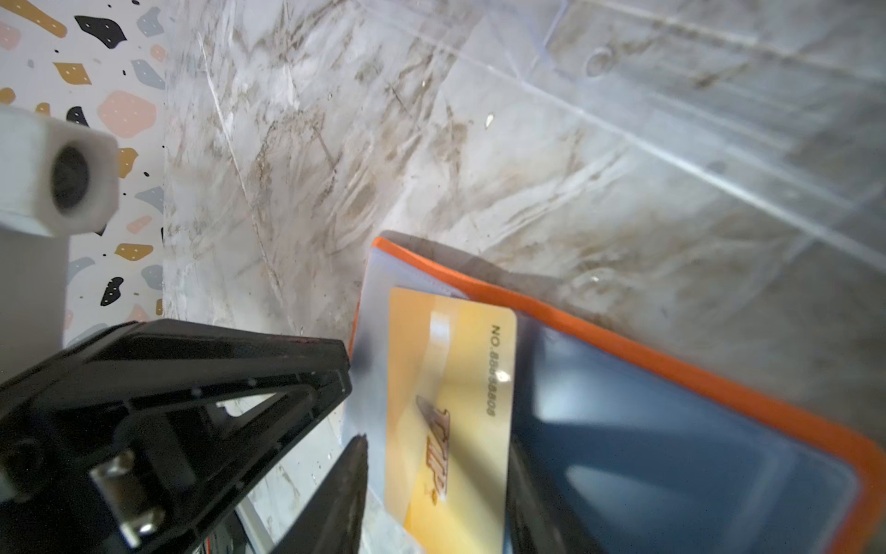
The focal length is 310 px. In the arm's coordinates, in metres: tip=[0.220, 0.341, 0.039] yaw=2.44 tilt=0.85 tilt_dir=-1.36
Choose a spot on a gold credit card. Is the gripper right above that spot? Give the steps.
Gold credit card: at (450, 339)
Going straight down, the gripper lands at: (447, 444)
Gap right in the image ≈ 0.001 m
Gap up in the image ≈ 0.031 m
Image right, in the arm's axes = (cos(yaw), sin(yaw)) = (cos(2.44), sin(2.44)) = (-0.764, 0.645)
Image up, in the arm's axes = (-sin(yaw), cos(yaw)) = (-0.645, -0.764)
Move = gap right × image right + gap up × image up = 0.001 × (-0.764, 0.645) + 0.031 × (-0.645, -0.764) = (-0.021, -0.023) m
Target = tip + move = (0.220, 0.341) + (-0.021, -0.023) = (0.199, 0.318) m
Distance to move = √((-0.021)² + (-0.023)²) = 0.031 m
Lined up (within 0.02 m)? 0.031 ≥ 0.02, so no
